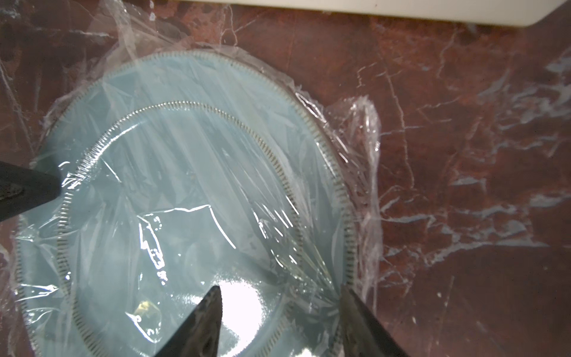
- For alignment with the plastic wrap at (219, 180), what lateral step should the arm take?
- left: 3.8 centimetres
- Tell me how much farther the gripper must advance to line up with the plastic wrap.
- 4.9 centimetres
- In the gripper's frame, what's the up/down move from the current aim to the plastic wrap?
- up: 3.2 centimetres
